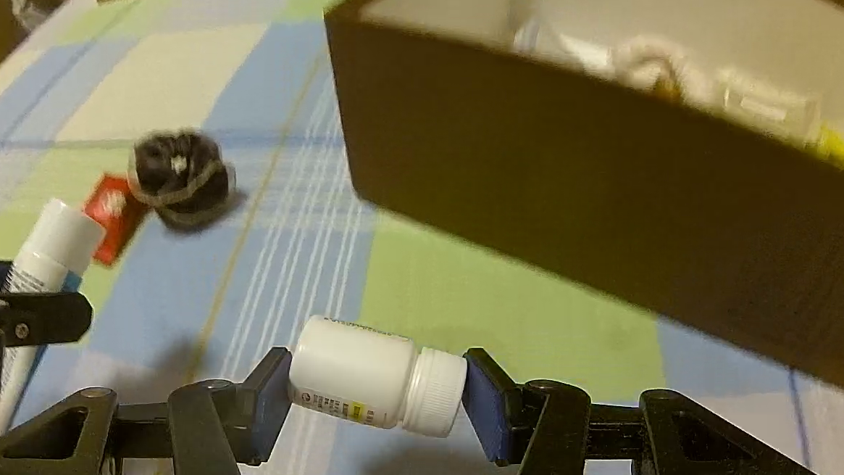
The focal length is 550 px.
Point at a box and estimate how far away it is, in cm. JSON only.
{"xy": [678, 211], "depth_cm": 19.6}
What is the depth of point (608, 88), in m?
0.179
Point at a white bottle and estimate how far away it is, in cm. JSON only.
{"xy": [348, 371], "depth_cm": 12.7}
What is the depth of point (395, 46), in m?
0.222
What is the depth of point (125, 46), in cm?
49.9
